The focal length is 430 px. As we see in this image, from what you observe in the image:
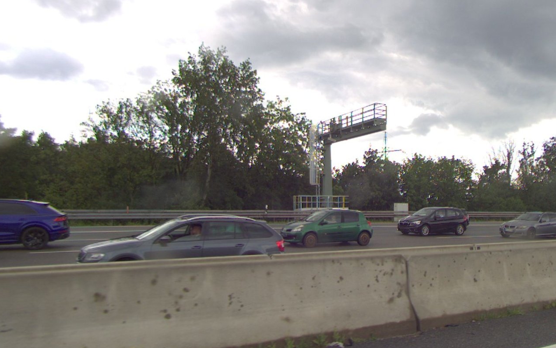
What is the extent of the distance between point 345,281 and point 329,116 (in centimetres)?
3019

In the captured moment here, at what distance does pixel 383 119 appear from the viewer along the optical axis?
98.0 ft

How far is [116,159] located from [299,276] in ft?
157

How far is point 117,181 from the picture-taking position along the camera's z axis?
51861mm

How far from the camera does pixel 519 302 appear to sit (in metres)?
5.59

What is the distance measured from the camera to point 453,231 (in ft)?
79.4

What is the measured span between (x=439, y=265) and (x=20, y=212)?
48.7ft

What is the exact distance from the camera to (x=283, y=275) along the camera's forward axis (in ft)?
14.5

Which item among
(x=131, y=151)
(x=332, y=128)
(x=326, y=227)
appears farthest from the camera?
(x=131, y=151)

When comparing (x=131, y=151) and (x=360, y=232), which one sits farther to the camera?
(x=131, y=151)

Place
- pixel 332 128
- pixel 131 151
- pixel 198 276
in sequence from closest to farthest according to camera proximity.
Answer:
pixel 198 276 → pixel 332 128 → pixel 131 151

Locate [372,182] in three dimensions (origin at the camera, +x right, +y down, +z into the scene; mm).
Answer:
(17108, 1369, 76652)

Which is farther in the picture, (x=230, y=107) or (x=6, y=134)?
(x=6, y=134)

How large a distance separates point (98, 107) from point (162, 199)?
12922 millimetres

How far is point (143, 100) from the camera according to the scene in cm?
5657

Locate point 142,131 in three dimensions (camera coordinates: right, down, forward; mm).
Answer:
(-16898, -5074, 56771)

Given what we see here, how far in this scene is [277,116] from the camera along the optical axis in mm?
61698

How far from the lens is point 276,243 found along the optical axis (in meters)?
10.4

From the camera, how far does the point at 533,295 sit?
577 cm

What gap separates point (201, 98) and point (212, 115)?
261 cm

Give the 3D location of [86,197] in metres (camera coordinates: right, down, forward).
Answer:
(-20.85, 2.52, 49.55)

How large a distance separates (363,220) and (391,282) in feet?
43.4

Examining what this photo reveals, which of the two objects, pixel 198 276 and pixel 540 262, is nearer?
pixel 198 276
